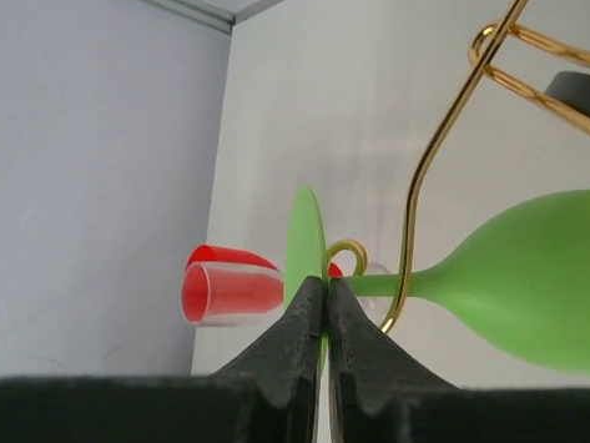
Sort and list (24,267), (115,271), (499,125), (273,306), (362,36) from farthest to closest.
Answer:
(115,271)
(24,267)
(362,36)
(273,306)
(499,125)

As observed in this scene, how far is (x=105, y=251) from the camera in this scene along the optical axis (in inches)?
32.80

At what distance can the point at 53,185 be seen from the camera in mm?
782

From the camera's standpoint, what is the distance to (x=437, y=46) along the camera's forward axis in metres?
0.502

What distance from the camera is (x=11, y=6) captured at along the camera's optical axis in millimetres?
739

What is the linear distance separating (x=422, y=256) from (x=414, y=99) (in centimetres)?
17.0

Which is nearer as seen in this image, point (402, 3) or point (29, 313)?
point (402, 3)

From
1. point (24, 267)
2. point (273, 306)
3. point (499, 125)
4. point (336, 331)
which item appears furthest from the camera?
point (24, 267)

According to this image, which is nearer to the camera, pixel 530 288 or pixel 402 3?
pixel 530 288

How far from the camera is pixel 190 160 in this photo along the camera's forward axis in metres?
0.911

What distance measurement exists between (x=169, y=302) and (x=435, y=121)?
1.993ft

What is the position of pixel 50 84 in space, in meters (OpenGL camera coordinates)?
(-0.373, 0.210, -0.773)

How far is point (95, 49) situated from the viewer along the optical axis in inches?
31.74

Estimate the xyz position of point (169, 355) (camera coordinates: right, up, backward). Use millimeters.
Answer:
(-230, -245, -907)

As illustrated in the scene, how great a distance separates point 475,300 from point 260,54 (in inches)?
27.80

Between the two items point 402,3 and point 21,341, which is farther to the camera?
point 21,341

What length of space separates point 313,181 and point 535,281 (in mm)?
494

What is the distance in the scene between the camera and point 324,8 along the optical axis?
67.0 centimetres

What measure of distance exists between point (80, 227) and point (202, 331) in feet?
0.854

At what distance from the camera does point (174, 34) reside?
2.887 ft

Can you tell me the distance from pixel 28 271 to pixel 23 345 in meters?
0.114

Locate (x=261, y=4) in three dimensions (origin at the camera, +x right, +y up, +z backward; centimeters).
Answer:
(-5.5, 36.1, -82.0)

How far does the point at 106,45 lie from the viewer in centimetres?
81.6
